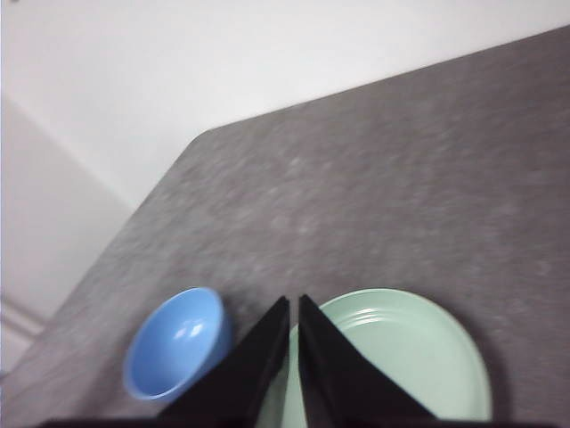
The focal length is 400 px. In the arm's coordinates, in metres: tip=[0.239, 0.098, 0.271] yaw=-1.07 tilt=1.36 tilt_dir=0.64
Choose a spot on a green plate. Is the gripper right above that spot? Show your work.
Green plate: pixel (409, 356)
Where the gripper would land: below the picture
Offset right in the picture ≈ -0.027 m
Offset up in the picture ≈ 0.132 m
Picture right, in the arm's axes = (cos(yaw), sin(yaw)) = (cos(-1.07), sin(-1.07)) = (0.480, -0.877)
Picture up, in the arm's axes = (-sin(yaw), cos(yaw)) = (0.877, 0.480)
Move = offset right × picture right + offset up × picture up = -0.027 × (0.480, -0.877) + 0.132 × (0.877, 0.480) = (0.103, 0.087) m
Target = tip + move = (0.239, 0.098) + (0.103, 0.087) = (0.342, 0.185) m
Distance to move = √(0.103² + 0.087²) = 0.135 m
Lined up (within 0.02 m)? 0.135 ≥ 0.02, so no
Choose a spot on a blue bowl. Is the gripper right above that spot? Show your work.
Blue bowl: pixel (175, 343)
Where the gripper would land: below the picture
Offset right in the picture ≈ -0.311 m
Offset up in the picture ≈ 0.240 m
Picture right, in the arm's axes = (cos(yaw), sin(yaw)) = (cos(-1.07), sin(-1.07)) = (0.480, -0.877)
Picture up, in the arm's axes = (-sin(yaw), cos(yaw)) = (0.877, 0.480)
Move = offset right × picture right + offset up × picture up = -0.311 × (0.480, -0.877) + 0.240 × (0.877, 0.480) = (0.061, 0.388) m
Target = tip + move = (0.239, 0.098) + (0.061, 0.388) = (0.300, 0.486) m
Distance to move = √(0.061² + 0.388²) = 0.393 m
Lined up (within 0.02 m)? 0.393 ≥ 0.02, so no
